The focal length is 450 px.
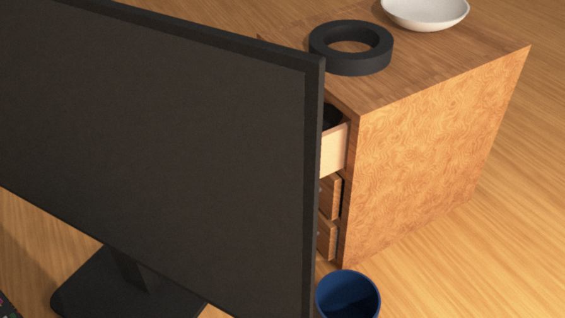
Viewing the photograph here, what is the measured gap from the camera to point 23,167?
1.961ft

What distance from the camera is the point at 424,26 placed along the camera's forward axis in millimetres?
613

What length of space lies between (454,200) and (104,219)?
0.577m

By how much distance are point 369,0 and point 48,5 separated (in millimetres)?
525

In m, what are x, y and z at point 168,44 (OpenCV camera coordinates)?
(-0.077, -0.077, 0.298)

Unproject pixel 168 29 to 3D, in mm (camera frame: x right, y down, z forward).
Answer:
(-75, -84, 291)

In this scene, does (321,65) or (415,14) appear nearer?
(321,65)

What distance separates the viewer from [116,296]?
686mm

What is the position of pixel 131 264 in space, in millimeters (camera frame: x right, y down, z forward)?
(-217, 151, 641)

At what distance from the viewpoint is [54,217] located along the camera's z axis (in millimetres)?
818

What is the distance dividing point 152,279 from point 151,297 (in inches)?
1.20

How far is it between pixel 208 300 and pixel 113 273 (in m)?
0.250

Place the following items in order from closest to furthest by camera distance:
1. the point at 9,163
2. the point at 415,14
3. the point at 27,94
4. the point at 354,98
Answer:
1. the point at 27,94
2. the point at 354,98
3. the point at 9,163
4. the point at 415,14

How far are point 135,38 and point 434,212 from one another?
616 millimetres

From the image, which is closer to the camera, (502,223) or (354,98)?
(354,98)

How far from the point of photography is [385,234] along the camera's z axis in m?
0.720

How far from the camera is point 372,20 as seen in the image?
0.680 meters

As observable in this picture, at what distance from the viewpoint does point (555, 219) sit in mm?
791

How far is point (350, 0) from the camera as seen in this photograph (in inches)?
58.83

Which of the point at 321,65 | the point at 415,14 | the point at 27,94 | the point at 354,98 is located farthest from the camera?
the point at 415,14

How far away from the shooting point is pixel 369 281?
0.607m

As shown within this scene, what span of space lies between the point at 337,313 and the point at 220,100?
0.465m
